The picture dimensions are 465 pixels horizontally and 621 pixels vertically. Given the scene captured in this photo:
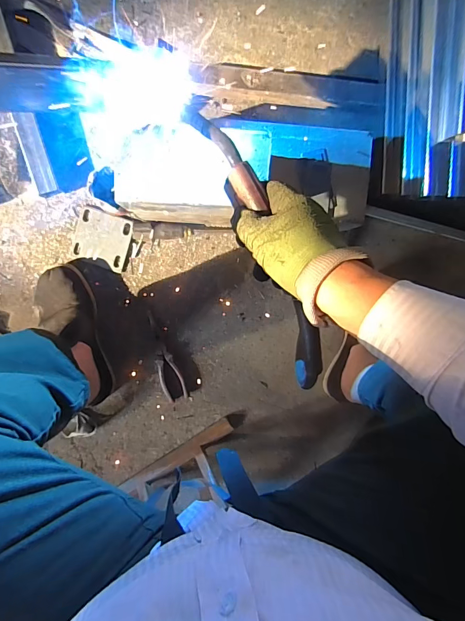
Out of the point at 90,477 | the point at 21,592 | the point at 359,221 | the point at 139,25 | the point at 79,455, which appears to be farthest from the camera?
the point at 79,455

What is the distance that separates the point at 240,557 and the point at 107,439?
1.983ft

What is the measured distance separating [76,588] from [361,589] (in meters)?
0.25

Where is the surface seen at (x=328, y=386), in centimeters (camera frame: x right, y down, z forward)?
(21.4, 16.8, 79.8)

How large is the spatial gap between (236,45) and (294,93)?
0.15 m

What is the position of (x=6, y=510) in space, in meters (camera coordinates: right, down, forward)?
(-0.186, 0.164, 0.297)

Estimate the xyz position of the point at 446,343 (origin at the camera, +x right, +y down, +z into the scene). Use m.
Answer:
(0.154, 0.024, 0.260)

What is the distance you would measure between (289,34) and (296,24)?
21 mm

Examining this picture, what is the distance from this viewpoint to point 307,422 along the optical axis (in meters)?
0.82

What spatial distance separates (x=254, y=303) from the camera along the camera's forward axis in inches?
30.11

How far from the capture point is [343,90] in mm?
692

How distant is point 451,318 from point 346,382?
1.538ft

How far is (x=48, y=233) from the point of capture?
0.71 meters

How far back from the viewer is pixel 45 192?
66.6 cm

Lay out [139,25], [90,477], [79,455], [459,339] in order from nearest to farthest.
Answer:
1. [459,339]
2. [90,477]
3. [139,25]
4. [79,455]

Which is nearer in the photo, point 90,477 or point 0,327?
point 90,477

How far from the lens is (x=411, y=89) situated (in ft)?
2.03

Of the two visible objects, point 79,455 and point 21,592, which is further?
point 79,455

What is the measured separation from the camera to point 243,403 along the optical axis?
80.1 cm

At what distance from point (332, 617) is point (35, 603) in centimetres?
24.6

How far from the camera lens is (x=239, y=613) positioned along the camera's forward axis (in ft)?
0.69

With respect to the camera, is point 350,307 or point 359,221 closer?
point 350,307

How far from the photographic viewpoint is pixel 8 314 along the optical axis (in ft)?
2.38
